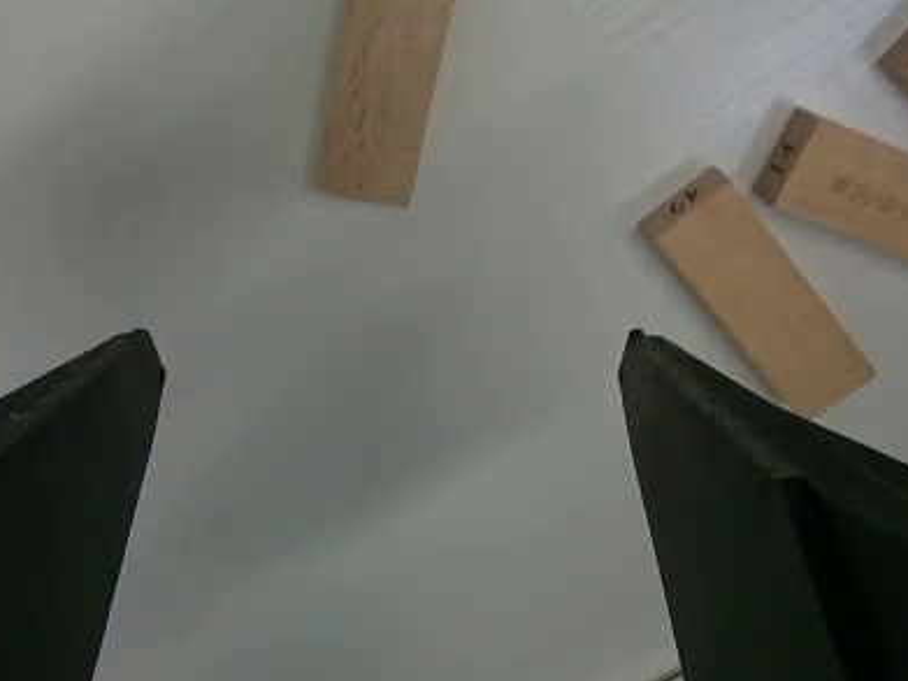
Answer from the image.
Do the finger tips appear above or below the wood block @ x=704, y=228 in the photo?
In the photo, the finger tips are below the wood block @ x=704, y=228.
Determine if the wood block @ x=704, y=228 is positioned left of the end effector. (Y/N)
N
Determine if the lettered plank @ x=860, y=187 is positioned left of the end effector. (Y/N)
N
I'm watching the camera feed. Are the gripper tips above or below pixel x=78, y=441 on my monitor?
In the picture, the gripper tips are above pixel x=78, y=441.
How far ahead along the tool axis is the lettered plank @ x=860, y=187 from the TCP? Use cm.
About 7.6 centimetres along the axis.
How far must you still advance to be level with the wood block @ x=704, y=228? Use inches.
Approx. 2.8 inches.
